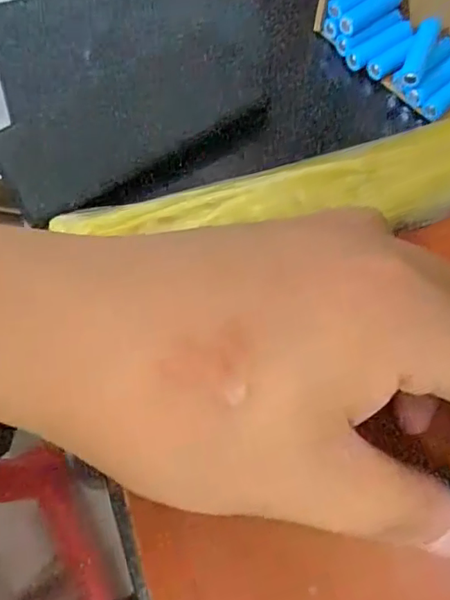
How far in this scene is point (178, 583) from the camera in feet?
0.52

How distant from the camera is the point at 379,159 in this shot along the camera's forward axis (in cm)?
20.0

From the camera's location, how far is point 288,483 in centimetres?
12.7

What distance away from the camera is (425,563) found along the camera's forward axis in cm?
16.0

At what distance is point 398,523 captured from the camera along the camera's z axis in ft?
0.42

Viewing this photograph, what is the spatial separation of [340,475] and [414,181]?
0.387ft

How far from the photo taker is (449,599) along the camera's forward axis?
0.16 metres

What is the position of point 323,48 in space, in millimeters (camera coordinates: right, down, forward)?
(71, -181, 384)

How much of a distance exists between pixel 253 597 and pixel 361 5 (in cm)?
34.6

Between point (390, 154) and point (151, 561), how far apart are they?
0.16 meters

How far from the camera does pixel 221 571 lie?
0.16 m

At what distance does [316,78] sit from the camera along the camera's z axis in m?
0.40

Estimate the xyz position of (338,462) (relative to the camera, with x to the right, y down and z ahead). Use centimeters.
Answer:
(2.6, 3.7, 12.4)

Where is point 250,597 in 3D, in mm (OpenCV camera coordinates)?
(7, 86, 159)

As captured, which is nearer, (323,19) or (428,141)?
(428,141)

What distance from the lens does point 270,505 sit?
0.420ft

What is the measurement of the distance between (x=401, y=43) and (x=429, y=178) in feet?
0.68

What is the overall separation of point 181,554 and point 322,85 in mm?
351

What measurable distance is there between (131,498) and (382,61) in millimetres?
323

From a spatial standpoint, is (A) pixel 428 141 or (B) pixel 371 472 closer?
(B) pixel 371 472

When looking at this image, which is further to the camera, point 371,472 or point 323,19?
point 323,19

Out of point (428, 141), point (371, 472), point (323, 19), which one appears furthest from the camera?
point (323, 19)

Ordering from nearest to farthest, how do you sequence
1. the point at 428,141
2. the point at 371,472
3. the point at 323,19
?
1. the point at 371,472
2. the point at 428,141
3. the point at 323,19
